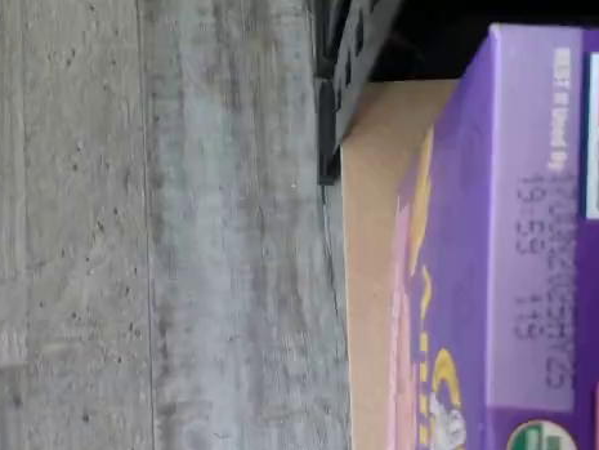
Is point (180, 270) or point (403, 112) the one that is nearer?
point (403, 112)

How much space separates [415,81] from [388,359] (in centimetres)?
11.4

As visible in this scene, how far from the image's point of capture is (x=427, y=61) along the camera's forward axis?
30.0 cm

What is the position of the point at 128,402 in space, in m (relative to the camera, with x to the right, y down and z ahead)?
(-0.081, 0.084, 0.374)

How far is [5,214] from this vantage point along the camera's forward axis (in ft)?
1.246

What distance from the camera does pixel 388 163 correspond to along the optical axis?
31.6 cm

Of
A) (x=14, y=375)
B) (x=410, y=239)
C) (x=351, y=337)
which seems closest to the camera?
(x=410, y=239)

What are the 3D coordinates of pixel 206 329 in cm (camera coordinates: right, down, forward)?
(-4.5, 5.1, 37.9)

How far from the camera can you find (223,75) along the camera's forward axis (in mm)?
391

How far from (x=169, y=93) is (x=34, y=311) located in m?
0.123

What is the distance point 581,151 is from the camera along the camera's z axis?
12.1 cm

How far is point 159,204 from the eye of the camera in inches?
15.10

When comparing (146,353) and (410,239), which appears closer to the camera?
(410,239)

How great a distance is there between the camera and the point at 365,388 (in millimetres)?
311

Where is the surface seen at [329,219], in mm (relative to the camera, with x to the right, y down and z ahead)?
(15, -3, 388)

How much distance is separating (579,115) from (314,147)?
0.273m

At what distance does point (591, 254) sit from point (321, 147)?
0.262 meters

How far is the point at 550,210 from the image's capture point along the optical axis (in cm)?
12.1

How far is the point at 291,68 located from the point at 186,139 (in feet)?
0.210

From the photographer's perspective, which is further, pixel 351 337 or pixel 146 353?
pixel 146 353

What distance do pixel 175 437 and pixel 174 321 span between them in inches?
2.15

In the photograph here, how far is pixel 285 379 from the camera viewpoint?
0.379m

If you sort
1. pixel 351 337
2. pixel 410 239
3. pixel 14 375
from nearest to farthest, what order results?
pixel 410 239, pixel 351 337, pixel 14 375
